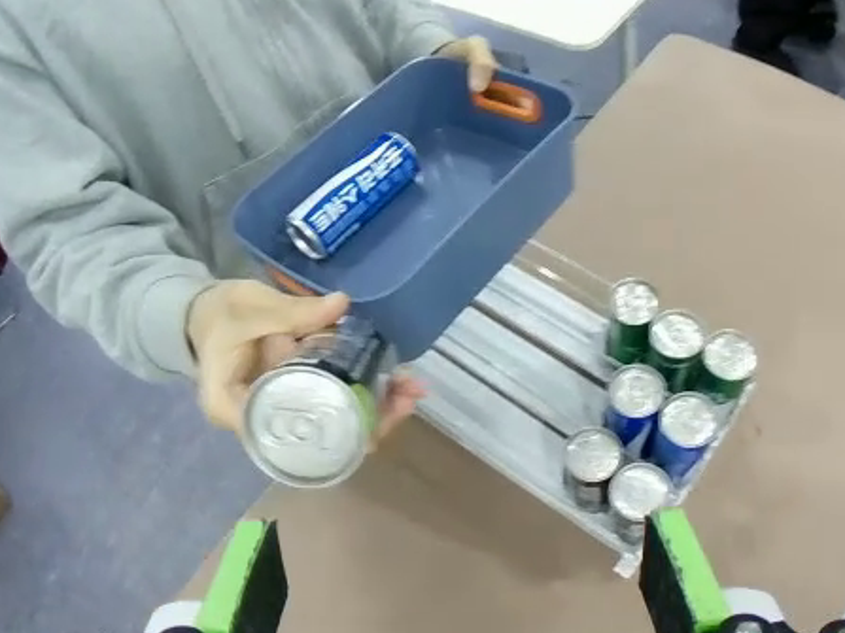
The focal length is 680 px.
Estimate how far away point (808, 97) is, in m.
0.92
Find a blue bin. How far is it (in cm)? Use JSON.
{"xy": [413, 280], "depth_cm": 46.9}
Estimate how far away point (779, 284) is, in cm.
77.1
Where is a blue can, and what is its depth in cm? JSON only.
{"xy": [337, 210], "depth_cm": 59.4}
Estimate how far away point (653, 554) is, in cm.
13.2
